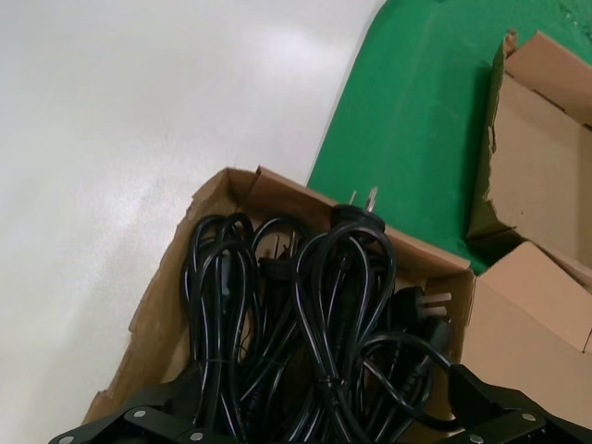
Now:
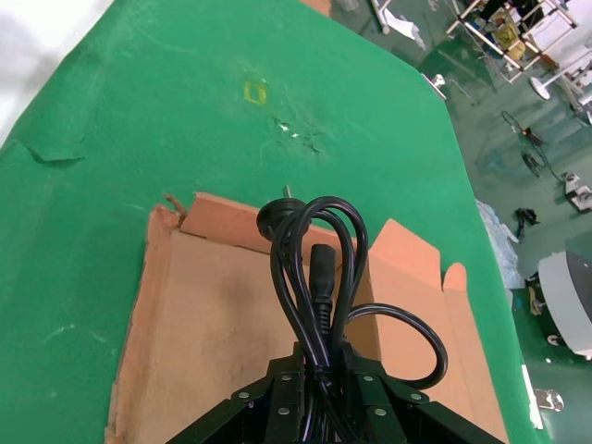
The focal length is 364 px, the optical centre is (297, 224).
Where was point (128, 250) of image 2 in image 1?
[466, 70]
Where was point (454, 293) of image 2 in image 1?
out of view
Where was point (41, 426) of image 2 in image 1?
[430, 149]
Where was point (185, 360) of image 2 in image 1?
[500, 148]
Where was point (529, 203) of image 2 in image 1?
out of view
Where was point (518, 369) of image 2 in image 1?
out of view
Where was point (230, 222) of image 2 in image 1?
[544, 63]
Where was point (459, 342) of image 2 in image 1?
out of view
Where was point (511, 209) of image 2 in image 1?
out of view
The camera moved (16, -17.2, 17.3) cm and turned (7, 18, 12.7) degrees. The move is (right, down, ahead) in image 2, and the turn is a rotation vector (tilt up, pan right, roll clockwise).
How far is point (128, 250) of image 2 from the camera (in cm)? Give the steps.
Same point in image 1: (466, 70)
Lens distortion: small
Corrected for the turn = (466, 70) rotated by (-7, -18, -12.7) degrees = (310, 112)
Shift in x = 310 - 128 = 182 px
Pixels from centre = 310 - 297 = 13 px
Depth = (focal length · move right - pixels from centre · move ahead) / shift = (364 · 16 - 13 · 17.3) / 182 = (5824 - 224.9) / 182 = 5599.1 / 182 = 30.8 cm
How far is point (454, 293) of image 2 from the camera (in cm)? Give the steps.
Same point in image 1: out of view, so can't triangulate
Depth ≈ 49.3 cm
